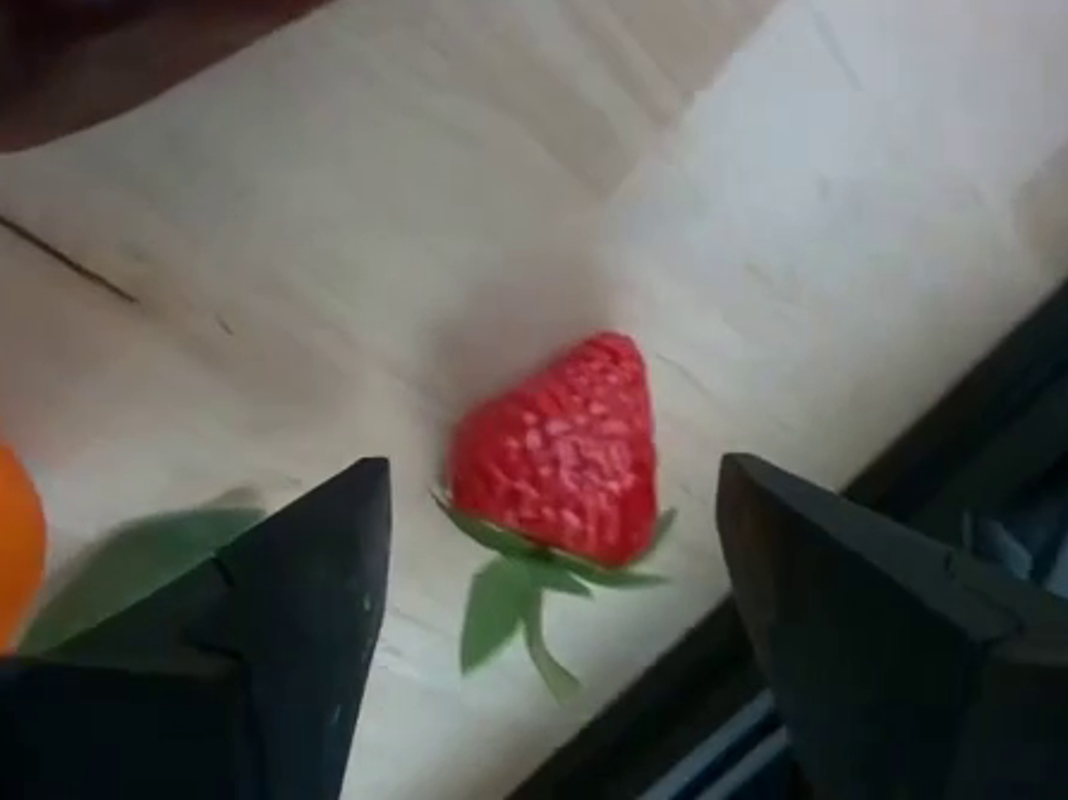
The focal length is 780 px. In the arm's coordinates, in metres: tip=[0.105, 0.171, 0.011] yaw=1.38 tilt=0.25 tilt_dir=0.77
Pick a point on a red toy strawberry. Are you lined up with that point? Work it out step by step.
Red toy strawberry: pixel (554, 451)
Going straight down, the gripper lands at: (573, 497)
Gap right in the image ≈ -0.002 m
Gap up in the image ≈ 0.008 m
Image right, in the arm's axes = (cos(yaw), sin(yaw)) = (cos(1.38), sin(1.38)) = (0.190, 0.982)
Image up, in the arm's axes = (-sin(yaw), cos(yaw)) = (-0.982, 0.190)
Move = gap right · image right + gap up · image up = -0.002 · (0.190, 0.982) + 0.008 · (-0.982, 0.190) = (-0.008, 0.000) m
Goal = tip + move = (0.105, 0.171) + (-0.008, 0.000) = (0.097, 0.171) m
Length of the move = √((-0.008)² + 0.000²) = 0.008 m
Lined up (within 0.02 m)? 0.008 < 0.02, so yes
